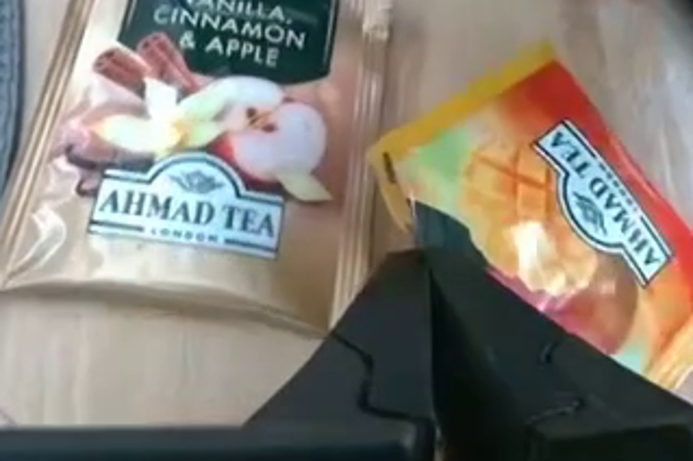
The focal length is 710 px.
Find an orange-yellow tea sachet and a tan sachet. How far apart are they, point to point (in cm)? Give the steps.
Orange-yellow tea sachet: pixel (511, 181), depth ≈ 12.8 cm
Tan sachet: pixel (187, 194), depth ≈ 12.6 cm
Difference in the image plane ≈ 5.8 cm
Depth difference = 12.8 - 12.6 = 0.2 cm
Straight-line distance = √(difference in the image plane² + depth difference²) = √(5.8² + 0.2²) = 5.8 cm
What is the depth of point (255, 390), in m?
0.12
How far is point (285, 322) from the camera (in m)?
0.12
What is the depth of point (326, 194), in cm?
13.1
